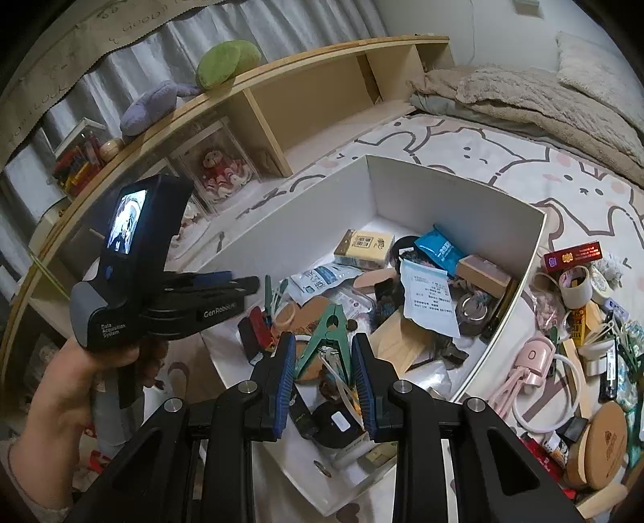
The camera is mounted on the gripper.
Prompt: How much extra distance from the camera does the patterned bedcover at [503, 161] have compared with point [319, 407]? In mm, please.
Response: 190 mm

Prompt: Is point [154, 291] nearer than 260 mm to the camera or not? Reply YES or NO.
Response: YES

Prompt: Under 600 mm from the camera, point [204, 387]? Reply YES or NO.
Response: YES

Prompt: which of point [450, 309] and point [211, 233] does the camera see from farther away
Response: point [211, 233]

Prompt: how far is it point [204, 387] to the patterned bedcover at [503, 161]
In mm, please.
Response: 724 mm

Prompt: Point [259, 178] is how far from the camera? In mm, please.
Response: 609 mm

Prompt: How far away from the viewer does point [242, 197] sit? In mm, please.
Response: 588 mm

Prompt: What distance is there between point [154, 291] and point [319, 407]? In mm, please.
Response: 183 mm

